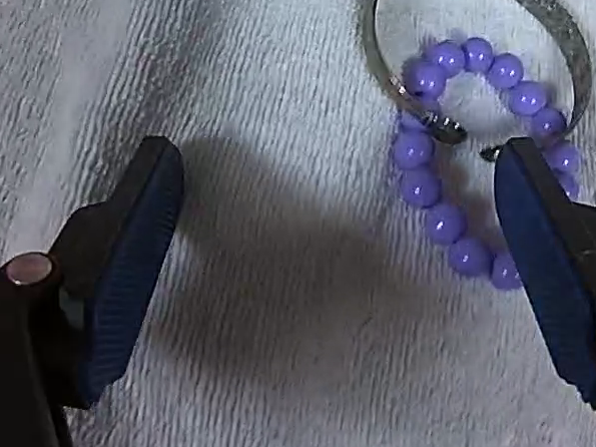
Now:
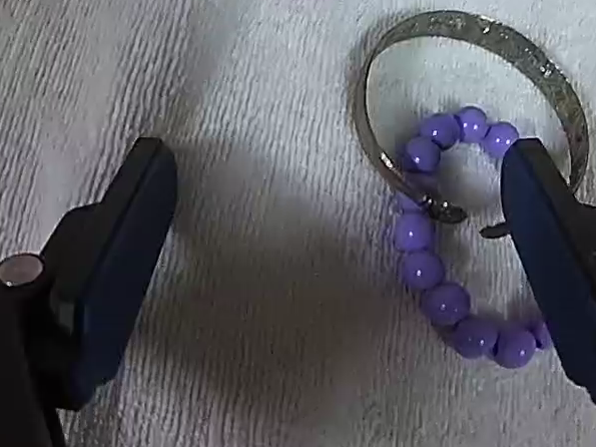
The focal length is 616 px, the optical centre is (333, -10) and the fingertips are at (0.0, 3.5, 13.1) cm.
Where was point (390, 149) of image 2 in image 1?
[397, 73]
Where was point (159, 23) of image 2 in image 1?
out of view
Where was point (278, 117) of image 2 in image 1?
[291, 35]
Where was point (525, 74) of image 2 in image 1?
[532, 13]
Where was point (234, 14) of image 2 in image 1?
out of view
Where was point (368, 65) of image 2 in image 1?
out of view
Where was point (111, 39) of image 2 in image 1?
out of view
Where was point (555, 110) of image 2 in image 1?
[560, 48]
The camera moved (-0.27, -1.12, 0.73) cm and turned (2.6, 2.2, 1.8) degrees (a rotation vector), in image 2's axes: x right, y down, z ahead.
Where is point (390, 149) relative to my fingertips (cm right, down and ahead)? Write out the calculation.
In image 1: (397, 73)
Lens distortion: too large to triangulate
Depth by eye ≈ 13.6 cm
Right of the camera = (x - centre x) * depth / focal length = (390 - 333) * 13.6 / 616 = 1.3 cm
Down from the camera = (y - centre y) * depth / focal length = (149 - (-10)) * 13.6 / 616 = 3.5 cm
From the fingertips = (right, down, depth) - fingertips = (1.3, 3.5, 13.6) - (0.0, 3.5, 13.1) = (1.3, 0.0, 0.5) cm
Between the fingers? yes
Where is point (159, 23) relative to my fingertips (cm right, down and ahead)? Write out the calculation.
In image 1: out of view, so can't triangulate
Depth by eye ≈ 14.1 cm
Right of the camera = (x - centre x) * depth / focal length = (159 - 333) * 14.1 / 616 = -4.0 cm
Down from the camera = (y - centre y) * depth / focal length = (23 - (-10)) * 14.1 / 616 = 0.8 cm
From the fingertips = (right, down, depth) - fingertips = (-4.0, 0.8, 14.1) - (0.0, 3.5, 13.1) = (-4.0, -2.7, 1.0) cm
Between the fingers? no
